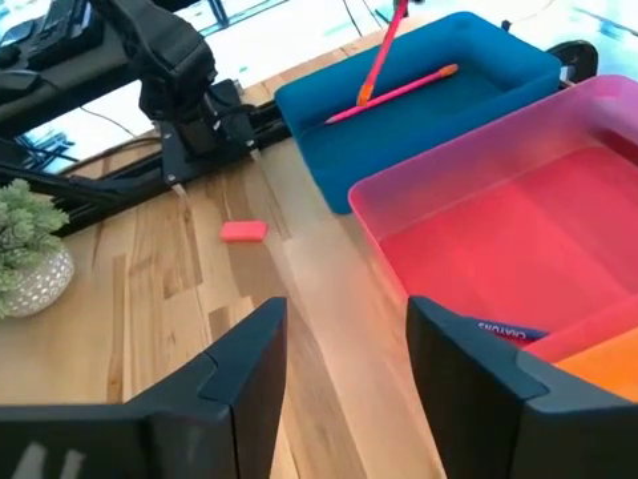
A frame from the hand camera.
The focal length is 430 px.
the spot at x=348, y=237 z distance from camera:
42.2 cm.
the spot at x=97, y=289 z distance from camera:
47.0 cm.
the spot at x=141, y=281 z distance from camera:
45.9 cm.
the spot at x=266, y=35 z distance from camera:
292.2 cm.
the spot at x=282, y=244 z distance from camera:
43.9 cm.
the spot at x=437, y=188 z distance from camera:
39.6 cm.
